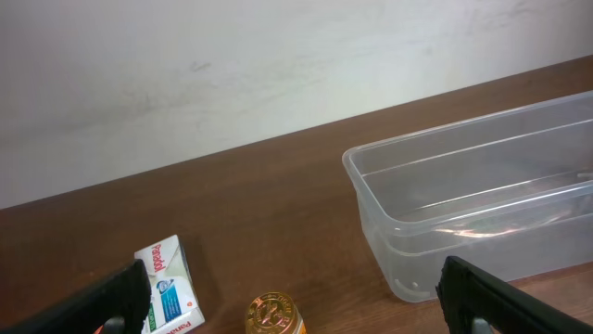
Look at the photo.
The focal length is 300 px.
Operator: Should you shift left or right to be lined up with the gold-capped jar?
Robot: Left
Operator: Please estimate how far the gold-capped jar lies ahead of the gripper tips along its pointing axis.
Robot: 7.8 centimetres
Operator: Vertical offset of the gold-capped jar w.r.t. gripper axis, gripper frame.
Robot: 12.1 centimetres down
